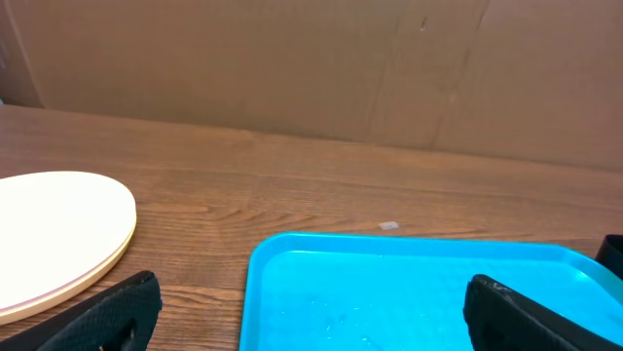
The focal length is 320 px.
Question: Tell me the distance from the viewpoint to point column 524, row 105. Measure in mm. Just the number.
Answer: 617

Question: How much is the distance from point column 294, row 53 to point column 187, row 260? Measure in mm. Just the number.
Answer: 386

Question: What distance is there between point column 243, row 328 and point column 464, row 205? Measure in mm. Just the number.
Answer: 382

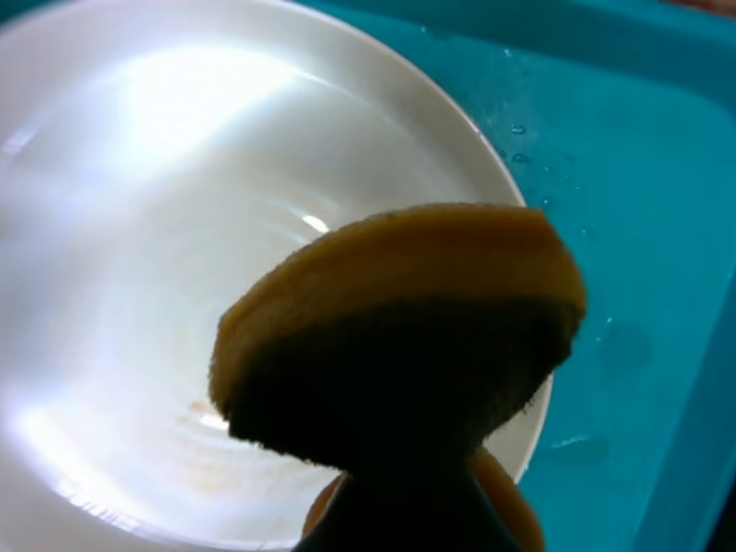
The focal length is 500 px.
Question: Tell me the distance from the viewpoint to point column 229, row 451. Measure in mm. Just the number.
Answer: 161

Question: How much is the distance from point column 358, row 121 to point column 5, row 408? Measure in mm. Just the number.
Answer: 136

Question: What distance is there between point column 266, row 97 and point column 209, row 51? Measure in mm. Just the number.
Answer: 19

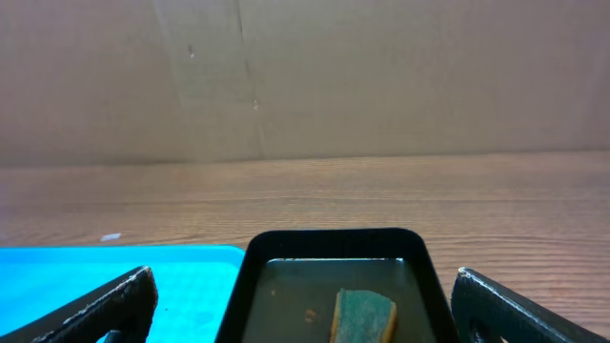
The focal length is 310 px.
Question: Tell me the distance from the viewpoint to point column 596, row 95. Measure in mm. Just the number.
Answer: 539

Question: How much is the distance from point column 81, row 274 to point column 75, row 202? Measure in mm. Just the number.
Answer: 242

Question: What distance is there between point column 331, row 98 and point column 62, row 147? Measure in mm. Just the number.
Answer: 632

